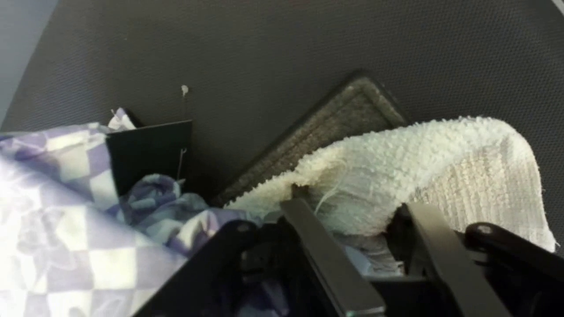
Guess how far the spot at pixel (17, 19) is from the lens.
0.202 m

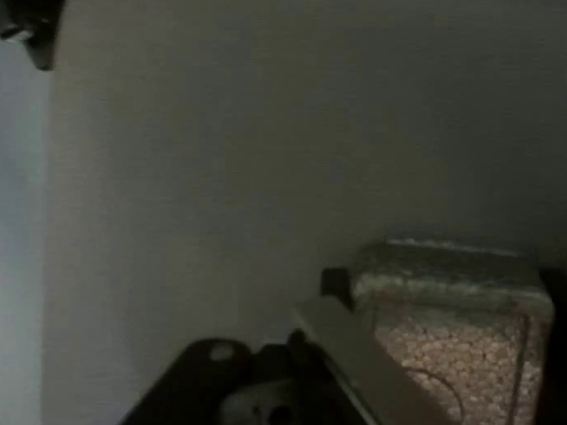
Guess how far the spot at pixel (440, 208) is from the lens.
0.187 m

